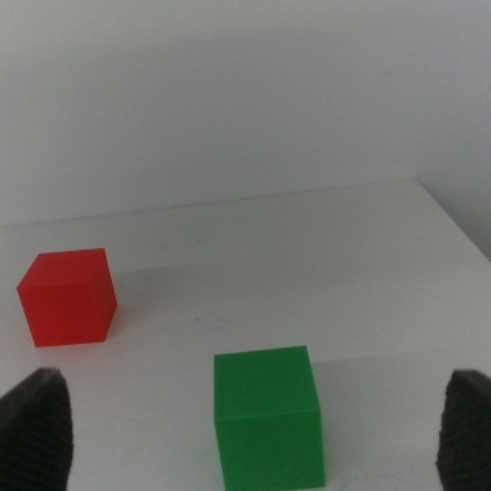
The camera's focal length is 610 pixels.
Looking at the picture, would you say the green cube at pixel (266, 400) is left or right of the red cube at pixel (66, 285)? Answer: right
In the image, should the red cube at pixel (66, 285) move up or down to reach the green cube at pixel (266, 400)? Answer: down
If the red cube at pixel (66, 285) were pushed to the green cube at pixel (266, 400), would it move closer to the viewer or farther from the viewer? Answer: closer
